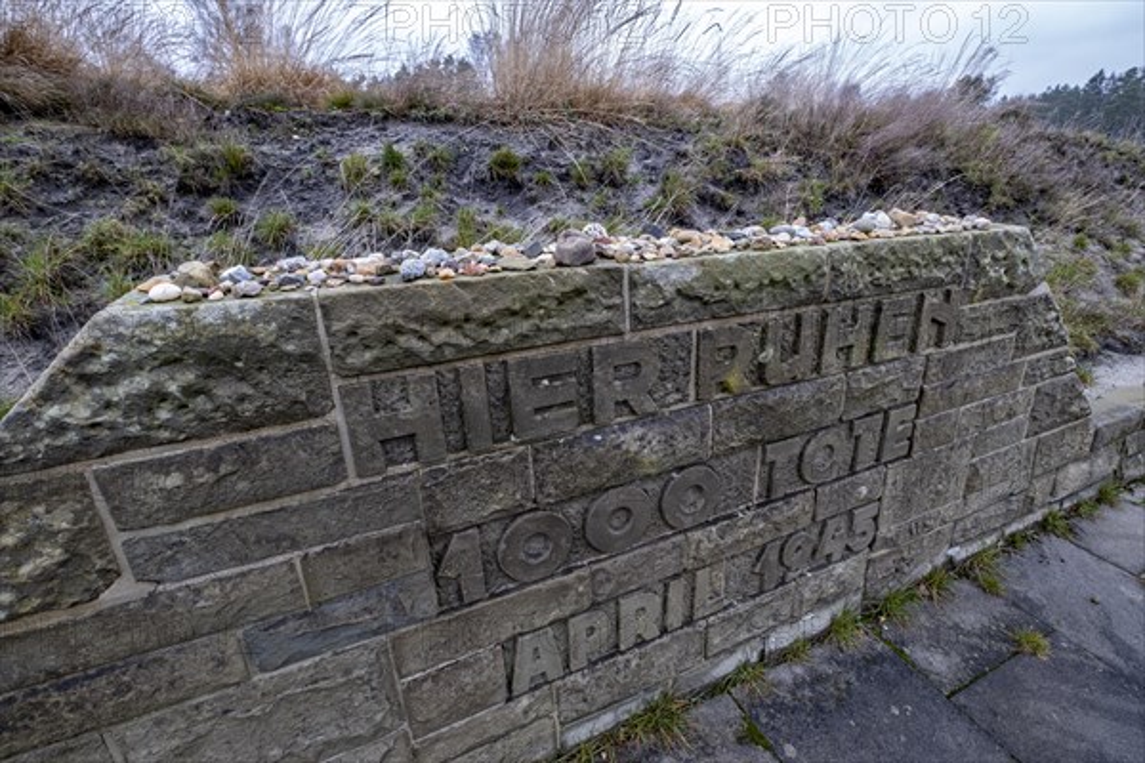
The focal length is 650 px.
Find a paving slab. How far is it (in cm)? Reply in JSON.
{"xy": [960, 636], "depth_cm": 249.2}
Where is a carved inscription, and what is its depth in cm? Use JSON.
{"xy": [626, 376], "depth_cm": 173.8}
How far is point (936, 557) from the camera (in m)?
2.728
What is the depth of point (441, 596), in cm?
169.9
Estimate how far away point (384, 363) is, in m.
1.459
